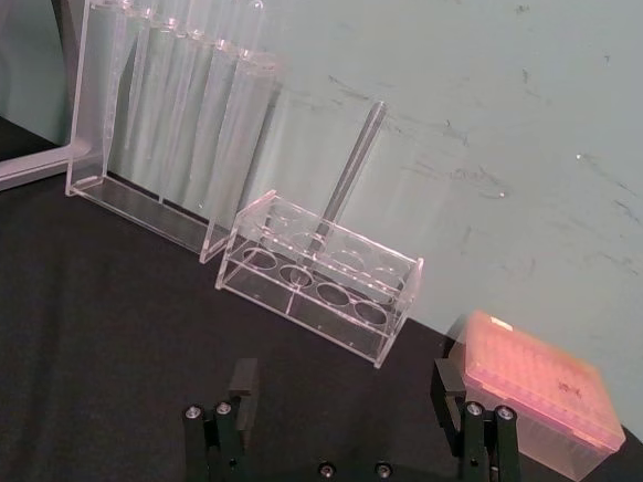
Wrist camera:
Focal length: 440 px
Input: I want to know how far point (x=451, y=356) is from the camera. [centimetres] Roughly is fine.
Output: 39 centimetres
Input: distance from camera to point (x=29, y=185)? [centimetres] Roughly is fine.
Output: 40 centimetres
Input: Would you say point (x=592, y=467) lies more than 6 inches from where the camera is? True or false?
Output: true
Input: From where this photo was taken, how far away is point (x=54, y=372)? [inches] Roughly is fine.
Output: 10 inches
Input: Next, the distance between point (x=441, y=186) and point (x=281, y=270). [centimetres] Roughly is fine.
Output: 16 centimetres
